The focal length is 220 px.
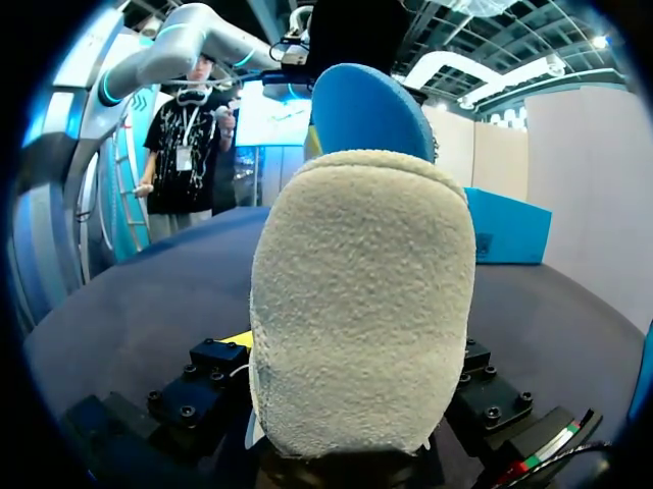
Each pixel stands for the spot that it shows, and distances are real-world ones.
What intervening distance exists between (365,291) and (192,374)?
0.067 metres

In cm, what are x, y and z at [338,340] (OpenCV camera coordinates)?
(-0.1, 2.0, 4.5)

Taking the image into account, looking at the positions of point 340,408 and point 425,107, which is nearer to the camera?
point 340,408

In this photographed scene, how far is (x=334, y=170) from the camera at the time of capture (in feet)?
0.171

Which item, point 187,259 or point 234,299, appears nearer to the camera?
point 234,299

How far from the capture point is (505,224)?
335 mm

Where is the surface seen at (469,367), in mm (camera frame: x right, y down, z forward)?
(48, 44, 61)

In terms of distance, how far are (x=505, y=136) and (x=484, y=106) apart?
404.2 cm

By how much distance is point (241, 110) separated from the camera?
1433mm

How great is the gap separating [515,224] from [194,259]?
0.607 m

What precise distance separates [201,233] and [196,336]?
369mm

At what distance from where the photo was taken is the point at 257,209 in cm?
78.7

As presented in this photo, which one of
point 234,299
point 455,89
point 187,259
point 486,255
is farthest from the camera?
point 455,89

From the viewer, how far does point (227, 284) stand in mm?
229

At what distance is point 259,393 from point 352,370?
31 millimetres

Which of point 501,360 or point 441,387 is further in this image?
point 501,360

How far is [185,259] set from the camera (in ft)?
0.933

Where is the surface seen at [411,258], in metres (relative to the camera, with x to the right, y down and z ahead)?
(0.016, 0.002, 0.048)

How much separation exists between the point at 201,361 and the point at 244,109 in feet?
6.660

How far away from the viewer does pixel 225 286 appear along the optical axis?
22.5cm

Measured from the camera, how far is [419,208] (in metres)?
0.049

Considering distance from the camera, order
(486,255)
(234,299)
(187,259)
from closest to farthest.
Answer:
(234,299) → (187,259) → (486,255)

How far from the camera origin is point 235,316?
0.177 meters
